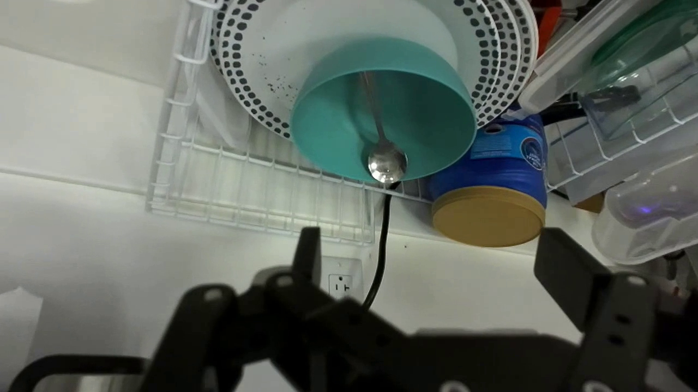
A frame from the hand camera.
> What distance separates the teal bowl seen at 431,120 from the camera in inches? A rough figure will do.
16
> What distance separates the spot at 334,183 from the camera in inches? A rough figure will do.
23
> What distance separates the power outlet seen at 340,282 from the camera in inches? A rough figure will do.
21
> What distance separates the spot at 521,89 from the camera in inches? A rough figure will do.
17
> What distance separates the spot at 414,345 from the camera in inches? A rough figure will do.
3
